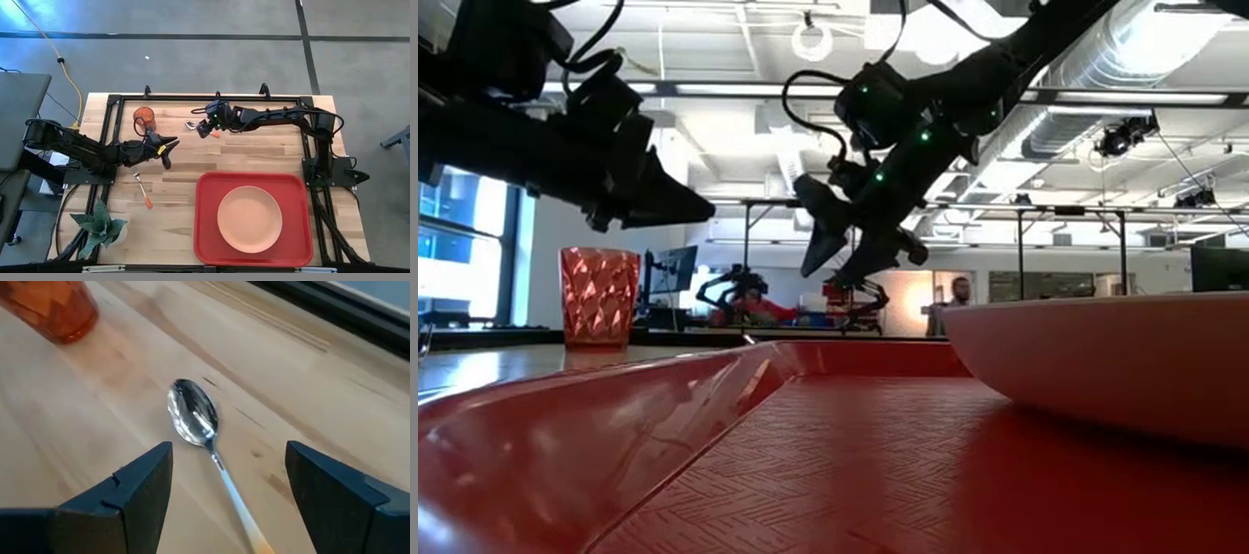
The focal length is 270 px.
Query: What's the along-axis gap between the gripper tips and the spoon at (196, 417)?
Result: About 3.4 inches.
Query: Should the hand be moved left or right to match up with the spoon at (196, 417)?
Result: Left.
